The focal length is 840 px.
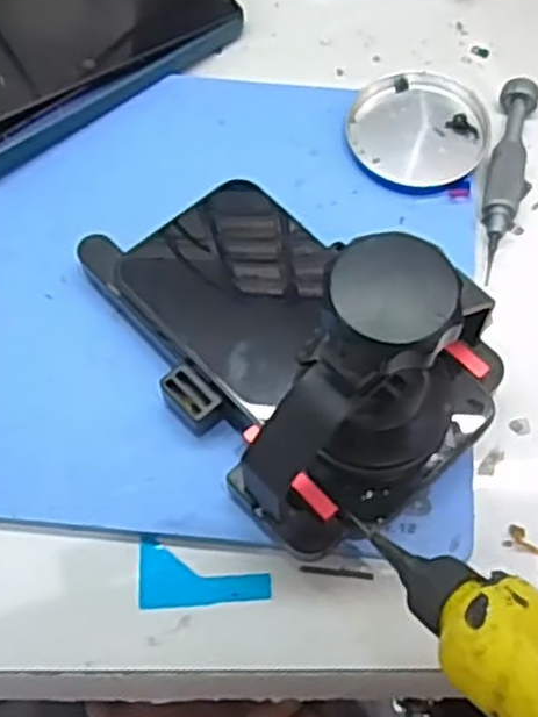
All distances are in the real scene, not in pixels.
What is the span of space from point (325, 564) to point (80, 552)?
9.1cm

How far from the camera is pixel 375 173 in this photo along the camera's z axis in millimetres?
381

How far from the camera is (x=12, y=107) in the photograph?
387 mm

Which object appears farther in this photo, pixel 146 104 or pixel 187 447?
pixel 146 104

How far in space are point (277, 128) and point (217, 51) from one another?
0.062 meters

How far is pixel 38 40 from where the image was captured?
2.518ft

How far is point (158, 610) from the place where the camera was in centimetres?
30.8

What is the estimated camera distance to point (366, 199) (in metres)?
0.375

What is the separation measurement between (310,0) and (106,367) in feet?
0.760

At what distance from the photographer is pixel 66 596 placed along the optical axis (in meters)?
0.308

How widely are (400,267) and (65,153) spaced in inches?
8.42

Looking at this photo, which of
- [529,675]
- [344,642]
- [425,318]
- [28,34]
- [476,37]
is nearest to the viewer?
[529,675]

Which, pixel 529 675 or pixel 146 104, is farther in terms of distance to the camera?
pixel 146 104

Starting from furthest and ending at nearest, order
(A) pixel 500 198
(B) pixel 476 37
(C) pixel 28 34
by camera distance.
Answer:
(C) pixel 28 34 → (B) pixel 476 37 → (A) pixel 500 198

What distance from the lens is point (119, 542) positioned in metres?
0.317

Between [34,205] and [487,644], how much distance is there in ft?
0.881

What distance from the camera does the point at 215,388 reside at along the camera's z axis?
31.6 centimetres

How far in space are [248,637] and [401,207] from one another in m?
0.193

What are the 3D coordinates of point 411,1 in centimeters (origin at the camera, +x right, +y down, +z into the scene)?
(7.5, -18.5, 43.9)

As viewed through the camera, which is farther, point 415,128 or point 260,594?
point 415,128

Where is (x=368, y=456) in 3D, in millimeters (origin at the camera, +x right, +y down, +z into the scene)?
(35, 34, 290)

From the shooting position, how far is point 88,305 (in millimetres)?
355

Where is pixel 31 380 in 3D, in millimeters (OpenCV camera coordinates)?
(-94, 9, 342)
